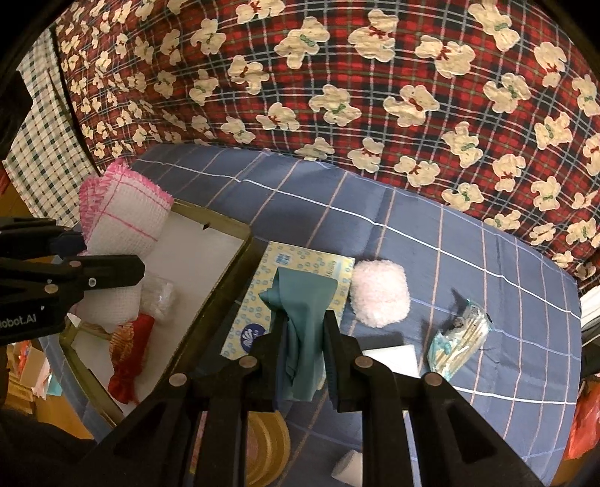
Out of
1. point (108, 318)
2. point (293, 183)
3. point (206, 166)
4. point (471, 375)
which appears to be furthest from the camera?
point (206, 166)

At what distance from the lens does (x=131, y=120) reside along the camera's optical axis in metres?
0.464

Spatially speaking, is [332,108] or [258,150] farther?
[258,150]

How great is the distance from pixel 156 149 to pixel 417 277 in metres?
0.663

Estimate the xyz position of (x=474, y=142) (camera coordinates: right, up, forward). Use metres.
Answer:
(0.249, 0.167, 0.234)

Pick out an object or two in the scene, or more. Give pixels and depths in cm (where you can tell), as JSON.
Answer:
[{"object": "cotton-swab packet", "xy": [459, 343], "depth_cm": 19.2}, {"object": "clear packet", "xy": [159, 300]}, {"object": "blue checked sheet", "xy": [413, 225], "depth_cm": 31.5}, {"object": "white cylinder", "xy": [349, 465]}, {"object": "bear-print blanket", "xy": [338, 75], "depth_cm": 23.2}, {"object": "red drawstring pouch", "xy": [129, 360], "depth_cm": 17.5}]

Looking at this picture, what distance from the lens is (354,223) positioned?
316 millimetres

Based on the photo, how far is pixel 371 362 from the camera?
7.7cm

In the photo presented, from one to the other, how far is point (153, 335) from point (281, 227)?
219mm

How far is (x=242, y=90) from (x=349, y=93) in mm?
172

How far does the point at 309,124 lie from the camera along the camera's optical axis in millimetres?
322

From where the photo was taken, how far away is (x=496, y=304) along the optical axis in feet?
0.783

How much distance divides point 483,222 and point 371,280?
0.300 meters

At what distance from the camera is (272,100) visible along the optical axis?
0.976ft

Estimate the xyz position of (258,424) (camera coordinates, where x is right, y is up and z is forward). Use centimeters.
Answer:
(-3.5, -13.1, 14.3)

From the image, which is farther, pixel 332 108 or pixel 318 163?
pixel 318 163

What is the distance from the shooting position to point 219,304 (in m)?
0.224

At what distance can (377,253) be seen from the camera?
11.35 inches
